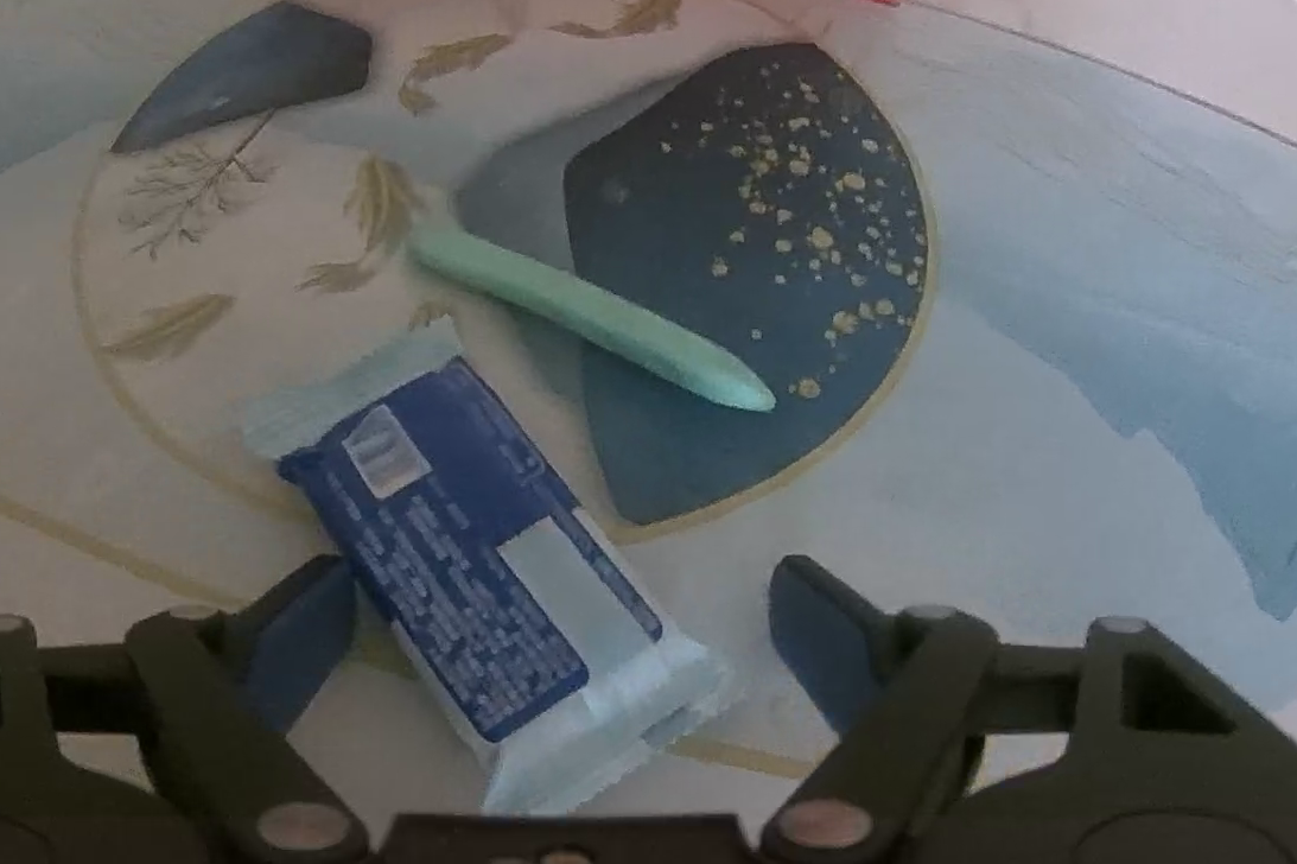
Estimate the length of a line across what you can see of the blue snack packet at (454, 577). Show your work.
Real span ≈ 3.6 cm
Edges: (387, 621), (576, 500)
Span in pixels = √((576 - 387)² + (621 - 500)²) = 224 px
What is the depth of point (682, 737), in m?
0.142
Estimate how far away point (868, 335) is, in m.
0.206
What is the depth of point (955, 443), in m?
0.188
